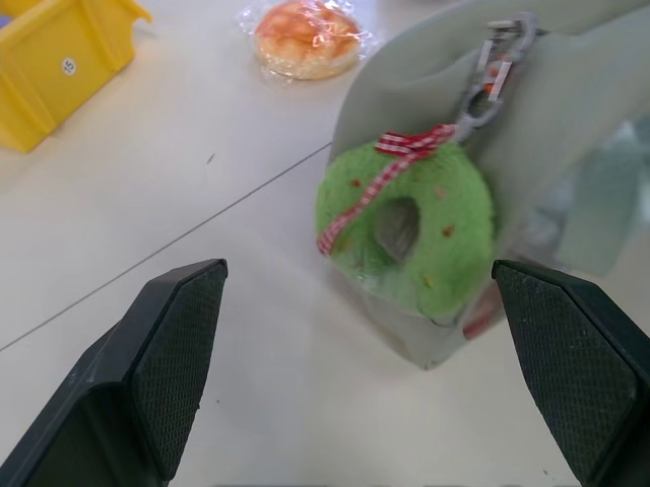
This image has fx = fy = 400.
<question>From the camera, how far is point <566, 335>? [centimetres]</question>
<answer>7.3</answer>
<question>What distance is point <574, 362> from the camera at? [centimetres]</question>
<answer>7.1</answer>
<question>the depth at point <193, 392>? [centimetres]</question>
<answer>7.7</answer>
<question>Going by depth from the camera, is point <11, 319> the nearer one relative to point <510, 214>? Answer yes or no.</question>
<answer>No</answer>
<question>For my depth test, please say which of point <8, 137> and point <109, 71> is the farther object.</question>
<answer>point <109, 71></answer>
